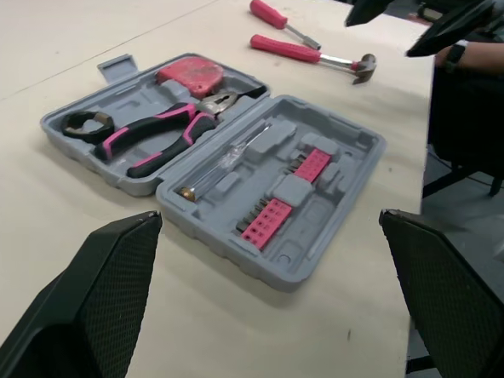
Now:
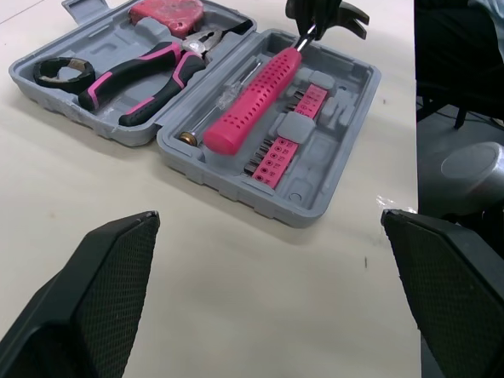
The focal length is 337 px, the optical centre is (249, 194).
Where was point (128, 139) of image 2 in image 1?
[132, 189]
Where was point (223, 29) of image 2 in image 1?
[239, 93]
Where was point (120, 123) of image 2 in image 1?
[127, 174]
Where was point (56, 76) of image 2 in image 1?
[81, 127]
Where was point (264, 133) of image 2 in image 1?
[261, 193]
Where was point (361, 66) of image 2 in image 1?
[367, 134]
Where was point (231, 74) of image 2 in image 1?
[239, 135]
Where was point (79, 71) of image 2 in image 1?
[101, 124]
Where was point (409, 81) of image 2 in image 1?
[418, 150]
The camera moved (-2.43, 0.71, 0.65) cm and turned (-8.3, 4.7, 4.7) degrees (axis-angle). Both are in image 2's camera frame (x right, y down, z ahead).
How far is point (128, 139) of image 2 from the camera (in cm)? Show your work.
Same point in image 1: (132, 189)
Lens distortion: small
Corrected for the turn = (132, 189) rotated by (8.3, -4.7, -4.7) degrees = (96, 150)
Disparity in x = 96 − 128 = -32 px
Pixels from centre = 96 − 249 = -153 px
Depth = (focal length × move right − pixels from centre × move ahead) / disparity = (337 × (-2.43) − (-153) × 0.65) / (-32) = (-818.91 − (-99.45)) / (-32) = -719.46 / (-32) = 22.5 cm
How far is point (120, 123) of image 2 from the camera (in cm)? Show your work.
Same point in image 1: (127, 174)
Lens distortion: small
Corrected for the turn = (127, 174) rotated by (8.3, -4.7, -4.7) degrees = (89, 135)
Disparity in x = 89 − 120 = -31 px
Pixels from centre = 89 − 249 = -160 px
Depth = (focal length × move right − pixels from centre × move ahead) / disparity = (337 × (-2.43) − (-160) × 0.65) / (-31) = (-818.91 − (-104)) / (-31) = -714.91 / (-31) = 23.1 cm
